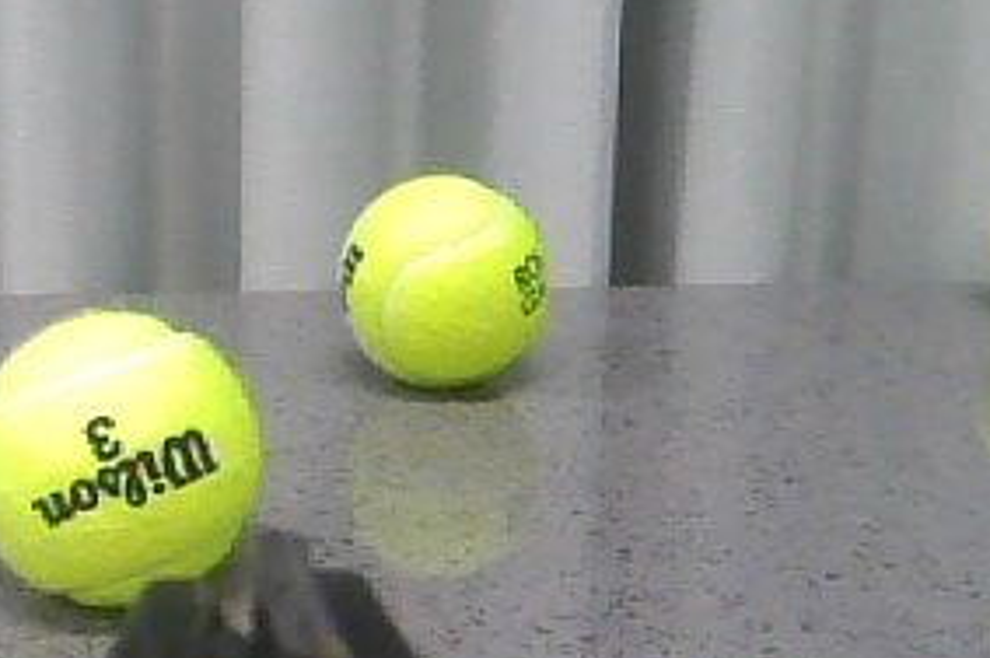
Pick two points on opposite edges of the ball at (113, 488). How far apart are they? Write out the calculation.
Physical size ≈ 6.6 cm
Endpoints: (113, 313), (113, 603)
Apparent size = 603 − 313 = 290 px
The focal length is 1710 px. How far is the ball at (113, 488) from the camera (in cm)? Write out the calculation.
Depth = focal length × physical size / apparent size = 1710 × 6.6 / 290 = 38.9 cm
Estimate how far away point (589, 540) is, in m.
0.437
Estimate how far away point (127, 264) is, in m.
0.696
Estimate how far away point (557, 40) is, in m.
0.658
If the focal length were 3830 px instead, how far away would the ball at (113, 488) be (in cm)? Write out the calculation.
Depth = focal length × physical size / apparent size = 3830 × 6.6 / 290 = 87.2 cm
